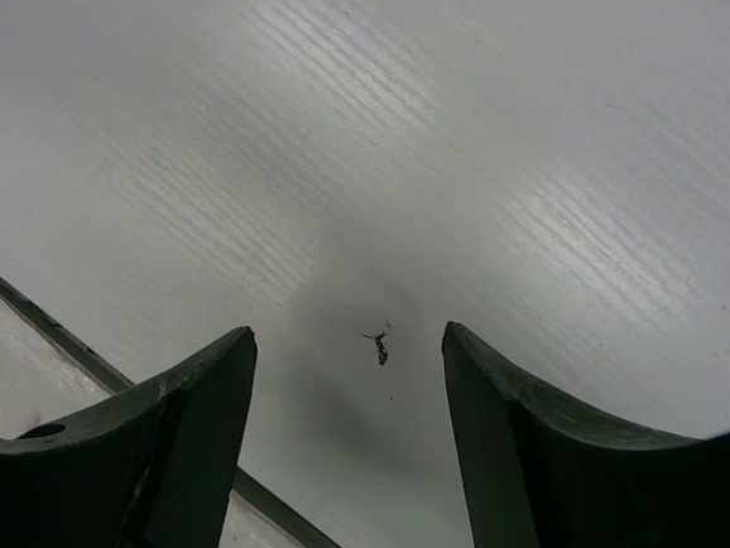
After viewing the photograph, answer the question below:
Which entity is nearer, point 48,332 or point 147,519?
point 147,519

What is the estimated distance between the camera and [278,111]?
0.555ft

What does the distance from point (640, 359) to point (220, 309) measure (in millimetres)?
148

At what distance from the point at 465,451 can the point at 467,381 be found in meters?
0.019

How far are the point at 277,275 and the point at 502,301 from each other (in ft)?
0.257

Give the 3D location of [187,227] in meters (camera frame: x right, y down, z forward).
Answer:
(-0.063, -0.016, 0.177)

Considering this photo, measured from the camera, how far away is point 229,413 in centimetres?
12.0

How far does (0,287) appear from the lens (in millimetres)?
186

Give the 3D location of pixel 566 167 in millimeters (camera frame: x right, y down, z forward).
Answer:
(66, -35, 164)

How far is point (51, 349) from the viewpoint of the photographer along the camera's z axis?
187 mm

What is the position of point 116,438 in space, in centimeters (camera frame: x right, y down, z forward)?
(-3.5, 2.3, 7.0)

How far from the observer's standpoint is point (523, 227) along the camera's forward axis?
167mm

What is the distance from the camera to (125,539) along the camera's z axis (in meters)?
0.071

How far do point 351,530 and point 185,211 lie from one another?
5.22 inches

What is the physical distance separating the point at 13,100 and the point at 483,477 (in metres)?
0.197

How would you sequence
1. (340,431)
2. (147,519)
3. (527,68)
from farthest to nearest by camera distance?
(340,431), (527,68), (147,519)

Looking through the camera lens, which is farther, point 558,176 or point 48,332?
point 48,332

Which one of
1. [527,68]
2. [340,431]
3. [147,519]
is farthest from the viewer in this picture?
[340,431]

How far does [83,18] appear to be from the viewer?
0.170m

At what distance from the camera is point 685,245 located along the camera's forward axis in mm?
163

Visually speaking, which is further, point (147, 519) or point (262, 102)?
point (262, 102)

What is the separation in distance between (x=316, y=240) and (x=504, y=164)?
6.8cm

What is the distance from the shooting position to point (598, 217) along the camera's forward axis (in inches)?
6.48
